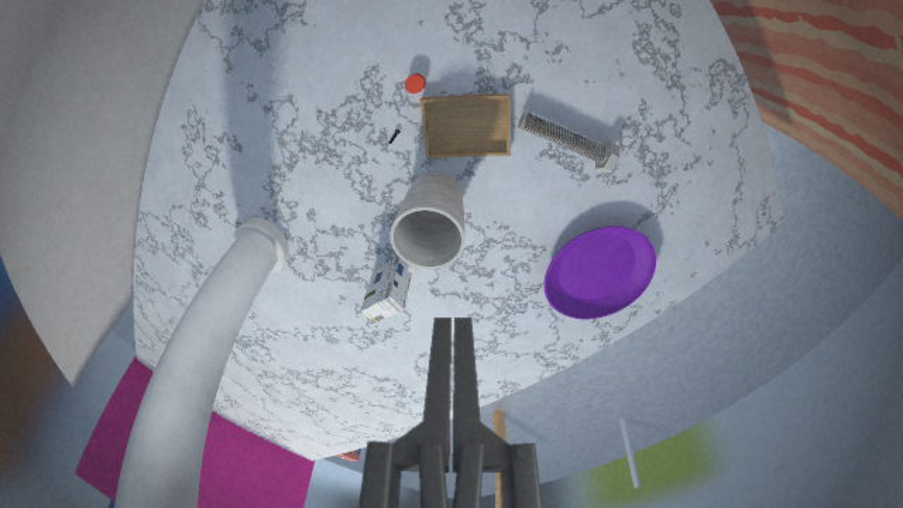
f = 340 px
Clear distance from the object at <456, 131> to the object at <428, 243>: 0.8 inches
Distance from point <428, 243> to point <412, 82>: 6.8 inches
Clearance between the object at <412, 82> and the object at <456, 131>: 0.3 inches
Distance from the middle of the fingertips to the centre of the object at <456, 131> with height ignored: 0.2 inches
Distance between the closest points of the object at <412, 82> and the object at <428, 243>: 3.6 inches
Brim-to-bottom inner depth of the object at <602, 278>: 0.7 inches
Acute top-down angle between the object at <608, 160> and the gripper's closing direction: 18°
